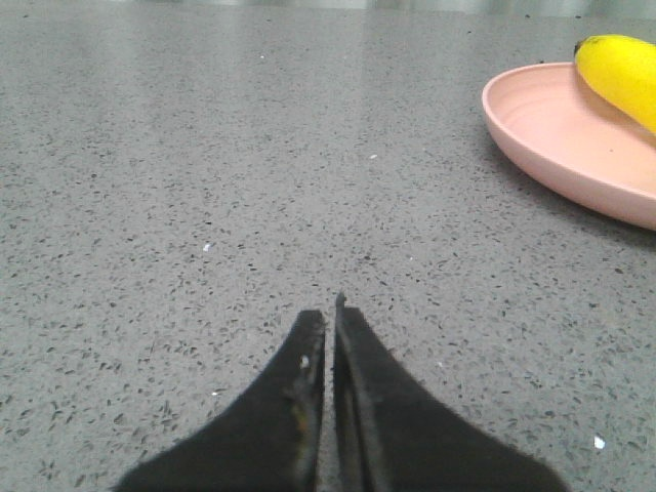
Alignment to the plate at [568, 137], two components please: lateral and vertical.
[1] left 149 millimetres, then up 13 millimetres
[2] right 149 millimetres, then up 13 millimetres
2
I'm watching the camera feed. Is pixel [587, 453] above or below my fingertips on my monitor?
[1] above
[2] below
2
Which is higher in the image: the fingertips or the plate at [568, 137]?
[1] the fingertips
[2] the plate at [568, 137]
2
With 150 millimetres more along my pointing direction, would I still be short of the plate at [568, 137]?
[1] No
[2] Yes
2
